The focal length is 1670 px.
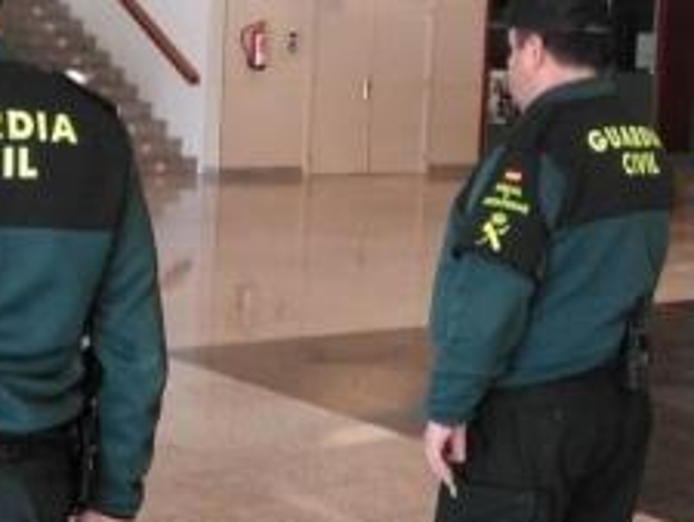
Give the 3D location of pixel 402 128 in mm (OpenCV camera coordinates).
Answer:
(594, -1420, 17839)

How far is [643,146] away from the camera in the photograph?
314 centimetres

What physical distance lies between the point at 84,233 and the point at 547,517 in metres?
1.18

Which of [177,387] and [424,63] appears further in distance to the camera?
[424,63]

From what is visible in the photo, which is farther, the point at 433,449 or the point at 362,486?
the point at 362,486

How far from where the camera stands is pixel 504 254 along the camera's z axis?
116 inches

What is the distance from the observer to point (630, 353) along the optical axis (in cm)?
314

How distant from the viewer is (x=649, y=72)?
22476 millimetres

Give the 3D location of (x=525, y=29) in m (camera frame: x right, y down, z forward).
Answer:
(0.33, -0.43, 3.10)

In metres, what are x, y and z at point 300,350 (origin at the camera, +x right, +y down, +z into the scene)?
(-0.22, 0.43, 8.05)

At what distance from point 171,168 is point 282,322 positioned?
788 centimetres

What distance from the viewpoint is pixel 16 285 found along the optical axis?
7.29 ft

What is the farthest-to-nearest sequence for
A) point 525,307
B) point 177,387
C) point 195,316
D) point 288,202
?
point 288,202
point 195,316
point 177,387
point 525,307

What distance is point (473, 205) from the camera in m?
3.03

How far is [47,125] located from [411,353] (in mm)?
5952

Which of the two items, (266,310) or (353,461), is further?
(266,310)

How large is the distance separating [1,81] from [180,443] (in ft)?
13.3

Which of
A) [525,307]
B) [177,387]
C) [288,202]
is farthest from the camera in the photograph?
[288,202]

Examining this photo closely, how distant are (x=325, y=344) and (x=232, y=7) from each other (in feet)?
28.0

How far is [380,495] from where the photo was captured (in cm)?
560

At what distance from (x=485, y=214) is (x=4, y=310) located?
3.42ft

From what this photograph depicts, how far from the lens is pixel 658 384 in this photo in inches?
297

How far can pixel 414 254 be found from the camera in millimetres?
11691
